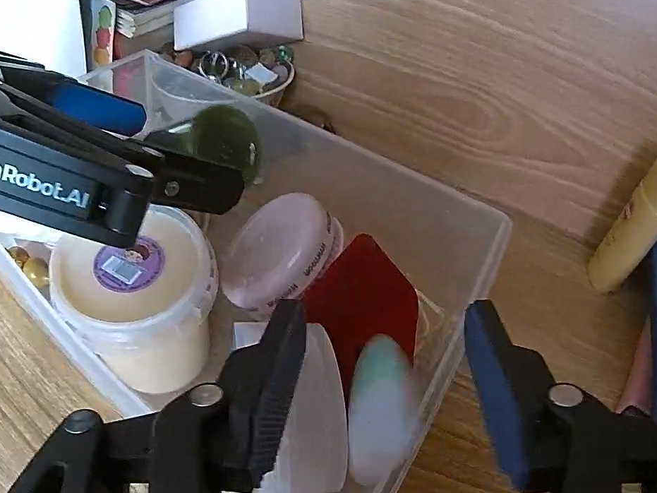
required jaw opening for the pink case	5.8 cm
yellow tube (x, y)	636,231
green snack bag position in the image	No green snack bag in this image
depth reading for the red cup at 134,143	No red cup visible
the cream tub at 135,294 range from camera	13.5 cm
